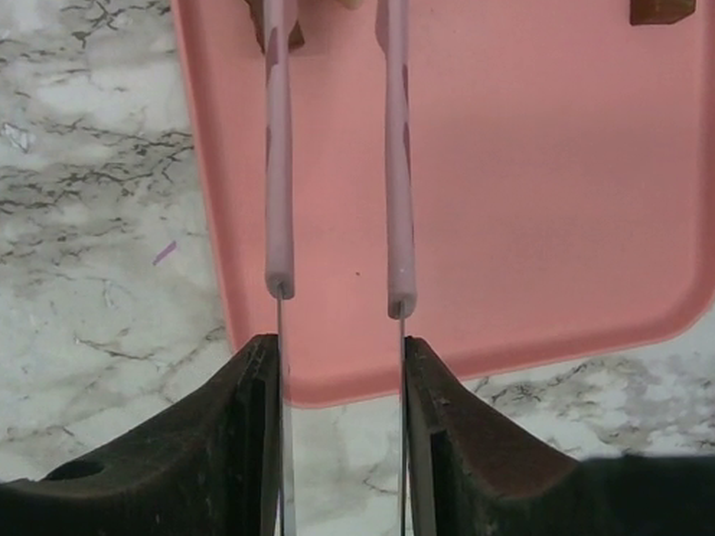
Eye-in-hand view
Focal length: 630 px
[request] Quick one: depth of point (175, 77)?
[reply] approximately 23.1 centimeters
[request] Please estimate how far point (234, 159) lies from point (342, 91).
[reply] approximately 4.9 centimeters
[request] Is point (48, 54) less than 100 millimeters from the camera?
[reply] nope
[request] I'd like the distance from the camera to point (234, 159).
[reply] approximately 23.7 centimeters
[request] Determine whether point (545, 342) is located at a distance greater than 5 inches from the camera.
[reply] yep
